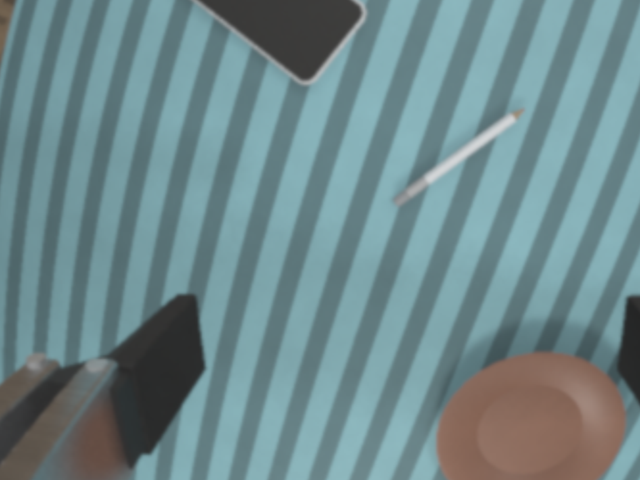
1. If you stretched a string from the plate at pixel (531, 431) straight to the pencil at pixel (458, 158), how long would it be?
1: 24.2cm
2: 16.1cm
1: 24.2cm
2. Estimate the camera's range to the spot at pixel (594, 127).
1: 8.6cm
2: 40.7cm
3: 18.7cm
2: 40.7cm
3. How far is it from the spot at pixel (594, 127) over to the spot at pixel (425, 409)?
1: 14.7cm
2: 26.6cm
2: 26.6cm
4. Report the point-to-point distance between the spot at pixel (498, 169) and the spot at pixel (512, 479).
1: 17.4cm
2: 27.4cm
2: 27.4cm
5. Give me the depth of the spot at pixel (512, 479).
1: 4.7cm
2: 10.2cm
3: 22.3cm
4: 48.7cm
4: 48.7cm
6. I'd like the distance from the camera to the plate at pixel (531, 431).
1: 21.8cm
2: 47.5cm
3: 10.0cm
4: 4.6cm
2: 47.5cm
